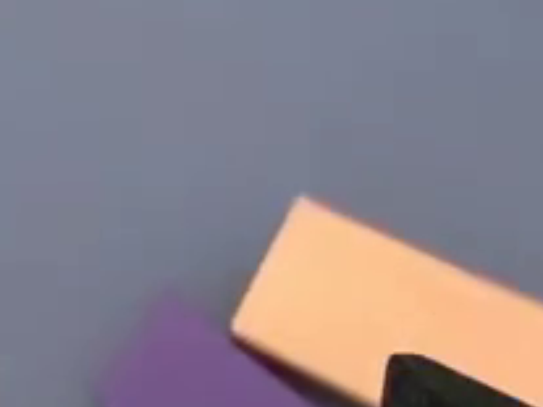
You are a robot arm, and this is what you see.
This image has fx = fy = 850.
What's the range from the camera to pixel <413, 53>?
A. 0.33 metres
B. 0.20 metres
B
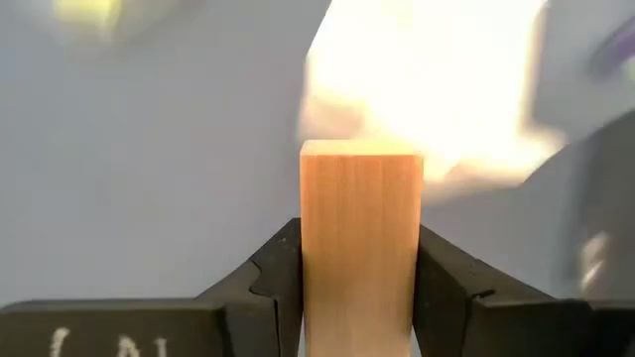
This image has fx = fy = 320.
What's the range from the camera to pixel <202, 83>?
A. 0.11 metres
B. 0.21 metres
B
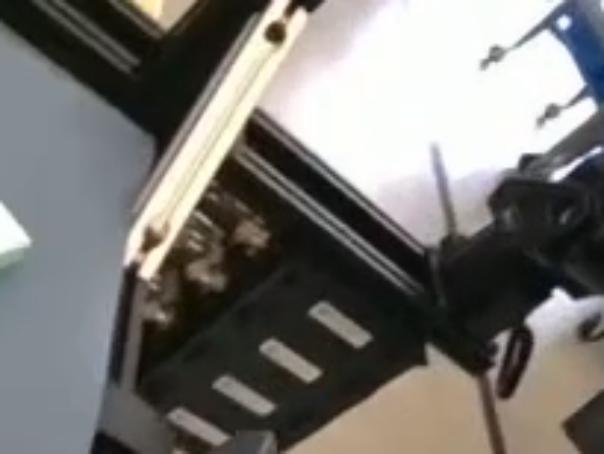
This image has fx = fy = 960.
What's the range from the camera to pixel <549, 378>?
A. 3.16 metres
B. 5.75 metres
A
